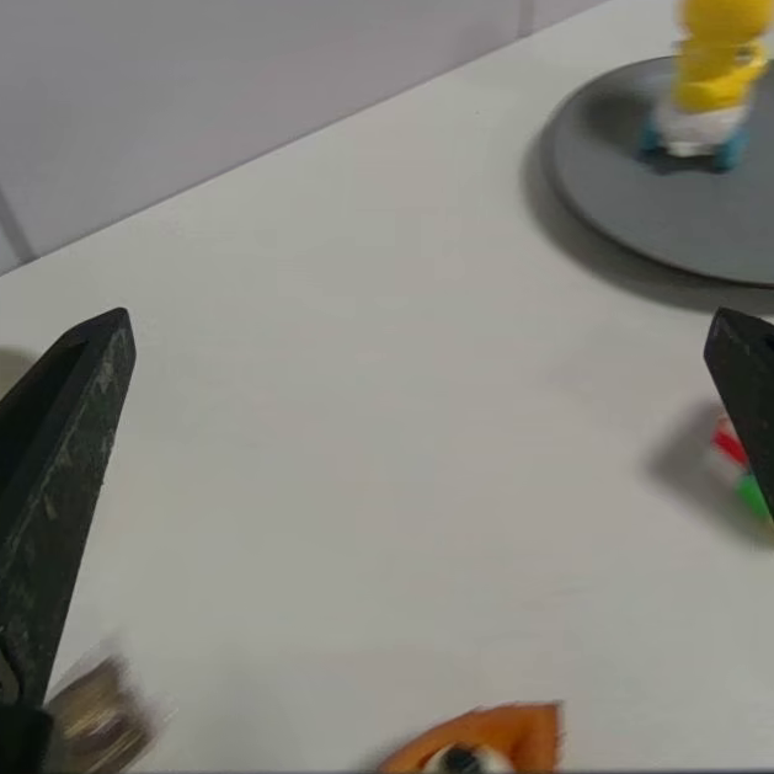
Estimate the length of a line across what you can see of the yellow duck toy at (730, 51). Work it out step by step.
Physical size ~ 4.8 cm
Opposite edges: (685, 39), (766, 62)
Apparent size = sqrt((766 - 685)**2 + (62 - 39)**2) = 84 px
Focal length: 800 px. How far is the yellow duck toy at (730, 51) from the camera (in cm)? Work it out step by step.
Distance = focal length * physical size / apparent size = 800 * 4.8 / 84 = 45.7 cm
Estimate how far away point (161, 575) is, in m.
0.354
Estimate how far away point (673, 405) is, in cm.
38.6
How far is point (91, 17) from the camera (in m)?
0.431
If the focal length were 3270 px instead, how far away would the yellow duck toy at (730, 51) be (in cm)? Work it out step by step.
Distance = focal length * physical size / apparent size = 3270 * 4.8 / 84 = 186.9 cm
